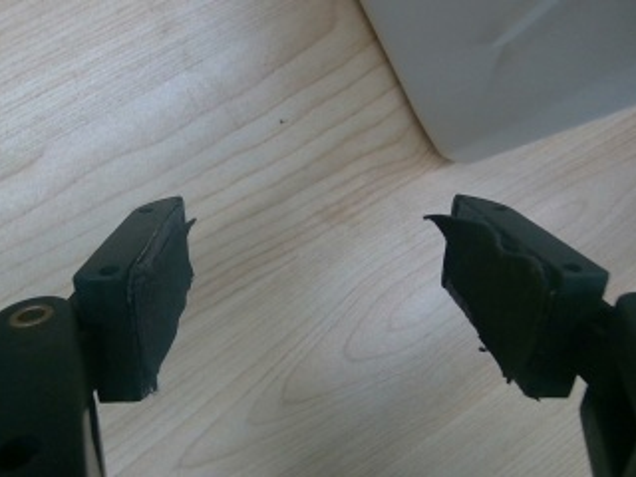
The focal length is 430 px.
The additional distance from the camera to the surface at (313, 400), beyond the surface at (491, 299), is 79 mm.
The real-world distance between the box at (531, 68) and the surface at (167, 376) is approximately 156 mm.
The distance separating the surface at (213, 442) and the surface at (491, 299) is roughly 124 mm.
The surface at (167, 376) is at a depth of 163 mm.
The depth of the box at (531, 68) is 114 mm.
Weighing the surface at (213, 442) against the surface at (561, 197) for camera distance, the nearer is the surface at (213, 442).
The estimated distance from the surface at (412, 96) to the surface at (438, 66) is 24 mm.
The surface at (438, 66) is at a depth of 148 mm.
